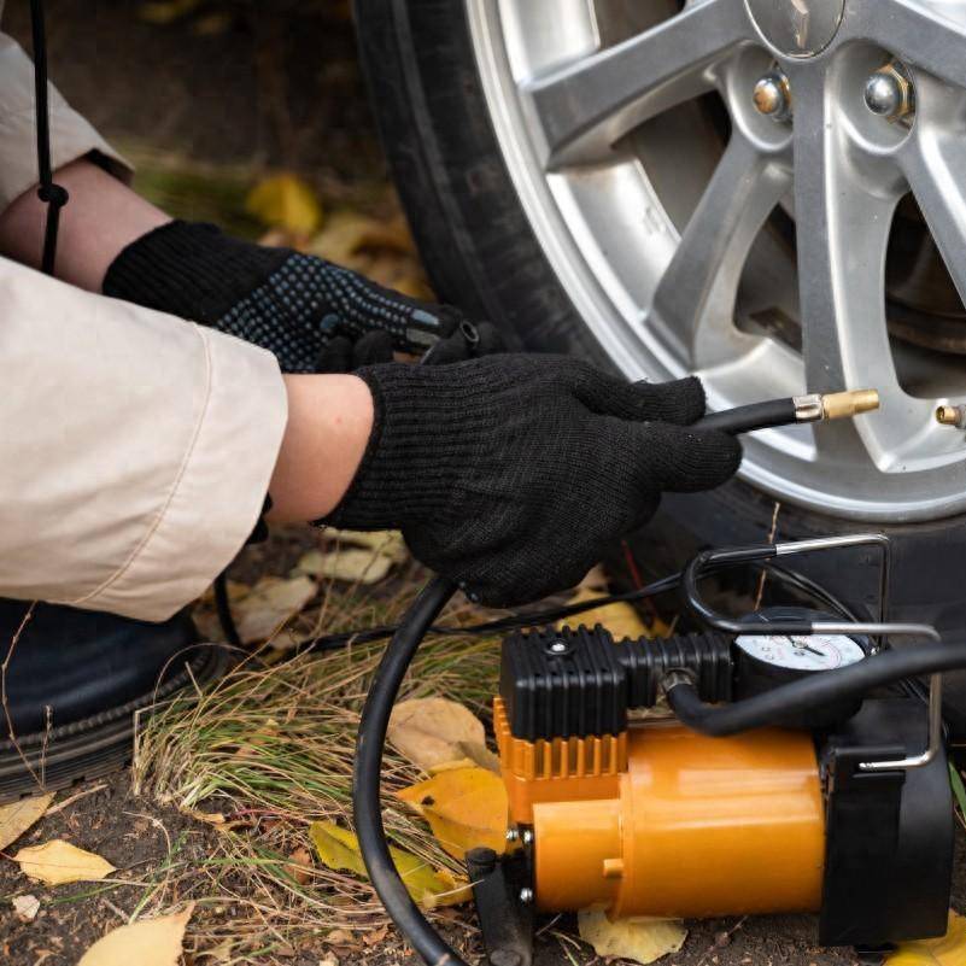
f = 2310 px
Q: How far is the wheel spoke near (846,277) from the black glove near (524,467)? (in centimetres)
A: 17.6cm
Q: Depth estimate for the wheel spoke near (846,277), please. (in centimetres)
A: 101.7cm
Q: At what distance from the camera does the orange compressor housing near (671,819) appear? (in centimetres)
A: 87.7cm
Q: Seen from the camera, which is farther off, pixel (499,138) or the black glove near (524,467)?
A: Pixel (499,138)
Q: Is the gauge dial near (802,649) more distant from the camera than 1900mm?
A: No
